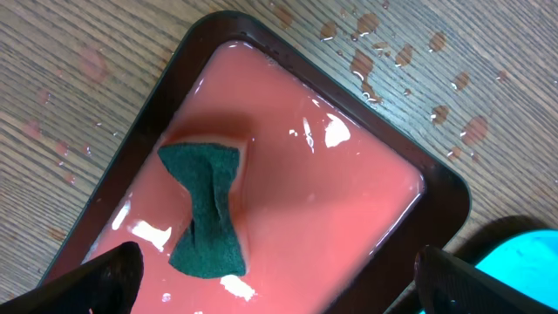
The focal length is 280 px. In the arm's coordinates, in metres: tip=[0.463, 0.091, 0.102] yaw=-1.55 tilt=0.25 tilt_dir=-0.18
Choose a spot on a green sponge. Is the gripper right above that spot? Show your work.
Green sponge: at (210, 209)
Spot straight below the gripper: (271, 175)
Gap right in the image: about -0.036 m
Gap up in the image: about -0.014 m
Image right, in the arm's axes = (cos(yaw), sin(yaw)) = (cos(-1.55), sin(-1.55)) = (0.021, -1.000)
Image up, in the arm's axes = (-sin(yaw), cos(yaw)) = (1.000, 0.021)
Move = gap right * image right + gap up * image up = -0.036 * (0.021, -1.000) + (-0.014) * (1.000, 0.021) = (-0.015, 0.036) m
Goal = tip + move = (0.463, 0.091) + (-0.015, 0.036) = (0.448, 0.127) m
Distance to move = sqrt((-0.015)^2 + 0.036^2) = 0.039 m
Lined up (within 0.02 m)? 0.039 >= 0.02, so no
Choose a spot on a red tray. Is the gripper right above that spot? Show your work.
Red tray: at (349, 209)
Spot straight below the gripper: (271, 175)
Gap right in the image: about 0.056 m
Gap up in the image: about -0.026 m
Image right, in the arm's axes = (cos(yaw), sin(yaw)) = (cos(-1.55), sin(-1.55)) = (0.021, -1.000)
Image up, in the arm's axes = (-sin(yaw), cos(yaw)) = (1.000, 0.021)
Move = gap right * image right + gap up * image up = 0.056 * (0.021, -1.000) + (-0.026) * (1.000, 0.021) = (-0.025, -0.057) m
Goal = tip + move = (0.463, 0.091) + (-0.025, -0.057) = (0.438, 0.034) m
Distance to move = sqrt((-0.025)^2 + (-0.057)^2) = 0.062 m
Lined up (within 0.02 m)? 0.062 >= 0.02, so no
